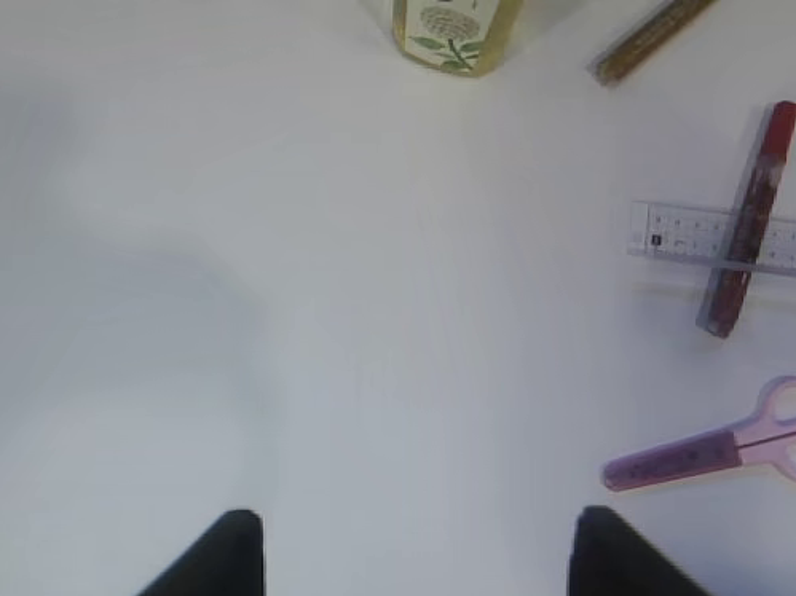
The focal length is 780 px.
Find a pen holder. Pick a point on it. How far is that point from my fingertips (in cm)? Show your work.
Where the fingertips would meet: pixel (417, 562), depth ≈ 12.0 cm
Pen holder: pixel (453, 35), depth ≈ 37.7 cm
Ahead = object depth − fingertip depth = 37.7 − 12.0 = 25.7 cm
Right of the fingertips ≈ 2.2 cm
Down from the fingertips ≈ -18.5 cm
Total distance = √(ahead² + right² + down²) = √(25.7² + 2.2² + (-18.5)²) = 31.7 cm
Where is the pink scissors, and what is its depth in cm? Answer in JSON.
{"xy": [761, 439], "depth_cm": 40.1}
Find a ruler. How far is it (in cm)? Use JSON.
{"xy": [665, 231], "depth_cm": 41.4}
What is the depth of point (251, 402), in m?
0.391
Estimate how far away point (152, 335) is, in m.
0.392
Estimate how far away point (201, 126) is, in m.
0.406
